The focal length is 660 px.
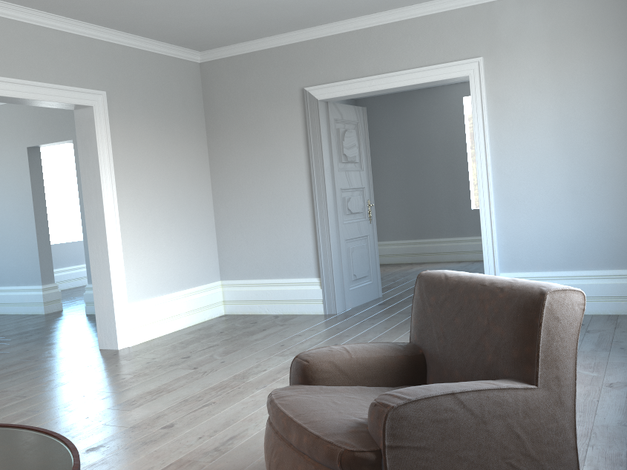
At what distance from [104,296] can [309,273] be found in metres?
1.93

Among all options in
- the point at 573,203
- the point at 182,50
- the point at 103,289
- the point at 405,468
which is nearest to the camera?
the point at 405,468

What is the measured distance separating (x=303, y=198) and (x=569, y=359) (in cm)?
455

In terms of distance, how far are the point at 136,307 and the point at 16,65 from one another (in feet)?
7.23

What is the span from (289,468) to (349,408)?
268 mm

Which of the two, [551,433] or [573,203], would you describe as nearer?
[551,433]

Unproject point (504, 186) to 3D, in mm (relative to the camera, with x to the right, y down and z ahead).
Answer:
(1628, -413, 5553)

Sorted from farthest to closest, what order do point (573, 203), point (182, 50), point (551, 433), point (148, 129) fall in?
point (182, 50) → point (148, 129) → point (573, 203) → point (551, 433)

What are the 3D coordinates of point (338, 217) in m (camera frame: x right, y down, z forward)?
(0.25, -0.17, 6.49)

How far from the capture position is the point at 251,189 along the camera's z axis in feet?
22.1

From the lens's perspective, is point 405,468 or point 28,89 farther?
point 28,89

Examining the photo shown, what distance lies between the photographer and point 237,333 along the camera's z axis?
5.89 meters

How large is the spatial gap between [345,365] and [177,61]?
16.0ft

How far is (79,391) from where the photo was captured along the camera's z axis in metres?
4.40

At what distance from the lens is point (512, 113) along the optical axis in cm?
547

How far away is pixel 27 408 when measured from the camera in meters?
4.11

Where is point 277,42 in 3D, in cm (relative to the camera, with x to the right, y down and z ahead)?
(-35, -188, 640)

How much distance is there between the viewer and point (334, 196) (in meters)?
6.46

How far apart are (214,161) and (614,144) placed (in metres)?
3.84

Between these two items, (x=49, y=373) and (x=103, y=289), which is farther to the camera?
(x=103, y=289)

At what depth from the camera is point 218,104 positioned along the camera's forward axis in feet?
22.4

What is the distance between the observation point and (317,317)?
6283 mm

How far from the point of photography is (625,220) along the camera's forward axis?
5146 millimetres
